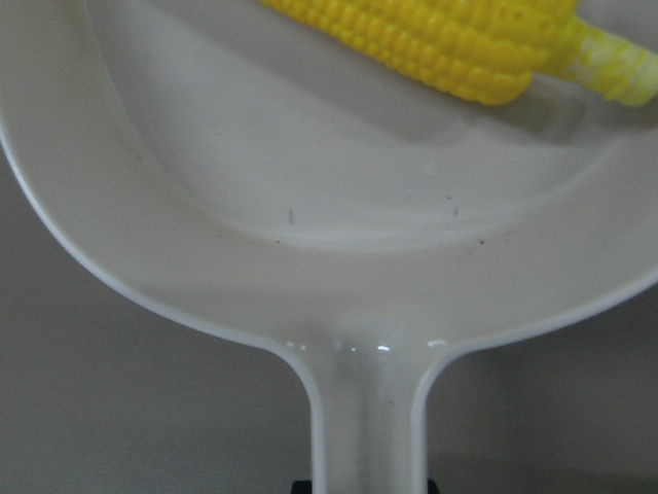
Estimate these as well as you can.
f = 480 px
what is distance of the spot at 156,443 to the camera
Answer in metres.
0.223
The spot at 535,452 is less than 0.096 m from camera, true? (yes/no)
No
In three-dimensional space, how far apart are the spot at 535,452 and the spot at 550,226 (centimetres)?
9.4
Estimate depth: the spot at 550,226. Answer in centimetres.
15.6
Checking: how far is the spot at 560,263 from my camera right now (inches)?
5.6
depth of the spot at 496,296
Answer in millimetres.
145
